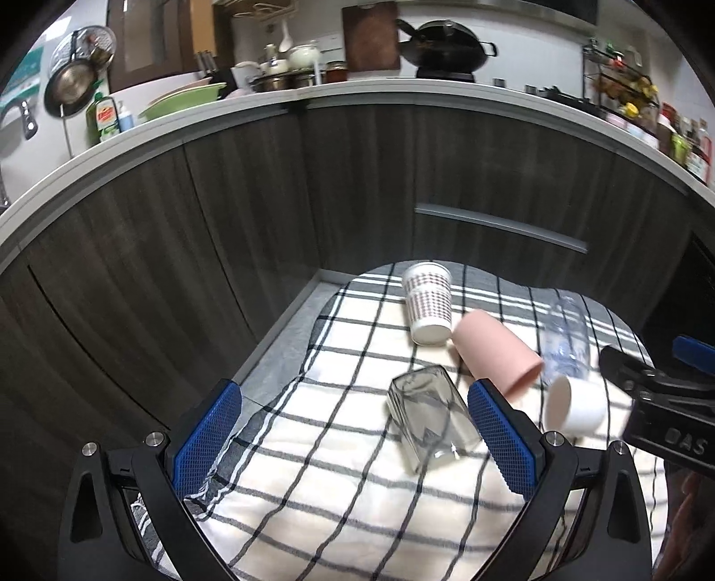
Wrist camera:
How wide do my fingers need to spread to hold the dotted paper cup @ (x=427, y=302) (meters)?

Just about 0.061 meters.

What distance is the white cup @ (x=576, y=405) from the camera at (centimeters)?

Estimated at 19.7 centimeters.

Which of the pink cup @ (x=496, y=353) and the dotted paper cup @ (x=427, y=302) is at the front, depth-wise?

The closer one is the pink cup.

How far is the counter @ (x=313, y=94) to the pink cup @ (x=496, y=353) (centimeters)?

Around 84.7 centimeters.

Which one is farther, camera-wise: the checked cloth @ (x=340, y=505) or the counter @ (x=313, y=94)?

The more distant is the counter.

